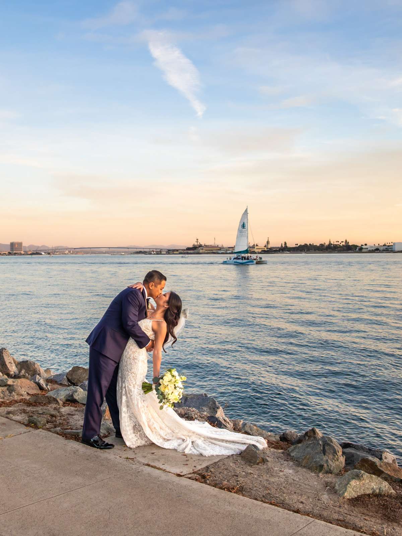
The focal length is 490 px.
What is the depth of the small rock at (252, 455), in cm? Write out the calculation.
Edges: (248, 445), (261, 463)
Real size ≈ 25.9 cm
Size in the image = √((261 - 248)² + (463 - 445)²) = 22 px
Distance from the camera = focal length · real size / size in the image = 490 · 25.9 / 22 = 576.9 cm
